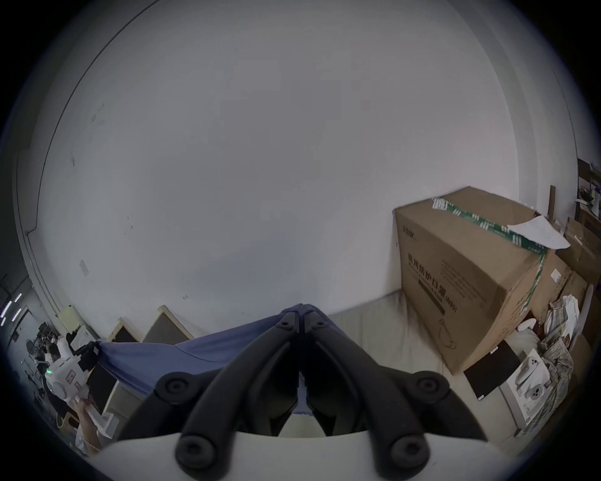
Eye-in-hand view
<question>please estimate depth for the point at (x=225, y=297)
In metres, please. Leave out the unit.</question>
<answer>0.92</answer>
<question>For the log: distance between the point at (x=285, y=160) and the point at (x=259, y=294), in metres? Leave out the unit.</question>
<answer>0.68</answer>
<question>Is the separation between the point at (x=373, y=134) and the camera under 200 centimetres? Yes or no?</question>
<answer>Yes</answer>
